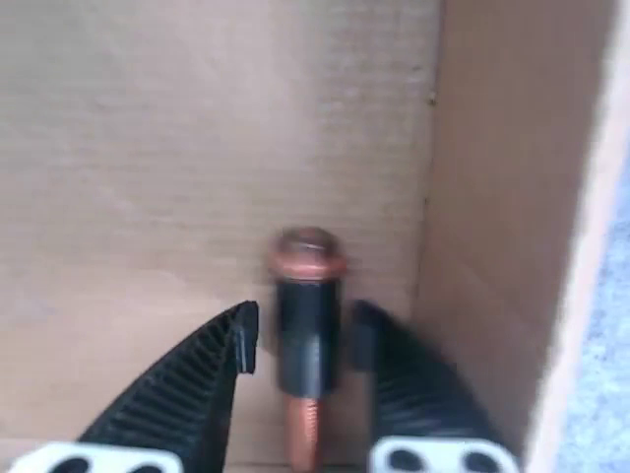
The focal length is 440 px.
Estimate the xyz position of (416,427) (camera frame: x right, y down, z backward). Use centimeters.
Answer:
(1.8, 3.5, -8.3)

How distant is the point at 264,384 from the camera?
139 mm

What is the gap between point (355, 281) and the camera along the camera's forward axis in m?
0.128

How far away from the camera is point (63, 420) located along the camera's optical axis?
0.144 metres

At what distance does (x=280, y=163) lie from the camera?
118 millimetres

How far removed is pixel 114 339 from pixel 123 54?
8.1 centimetres

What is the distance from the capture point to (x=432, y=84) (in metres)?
0.113

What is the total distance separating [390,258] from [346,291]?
0.053 ft

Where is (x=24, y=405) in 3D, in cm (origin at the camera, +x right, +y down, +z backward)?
(-9.7, 5.5, -14.4)

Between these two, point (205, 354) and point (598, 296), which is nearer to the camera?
point (205, 354)

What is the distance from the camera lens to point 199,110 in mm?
116

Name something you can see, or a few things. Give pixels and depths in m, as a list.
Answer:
- sleeved bolt [306, 340]: 0.118 m

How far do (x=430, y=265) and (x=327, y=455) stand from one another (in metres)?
0.074

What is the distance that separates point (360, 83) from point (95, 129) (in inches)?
2.79

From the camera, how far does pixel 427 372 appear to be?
0.319 feet

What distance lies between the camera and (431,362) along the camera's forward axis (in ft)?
0.332

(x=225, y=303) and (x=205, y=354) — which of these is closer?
(x=205, y=354)
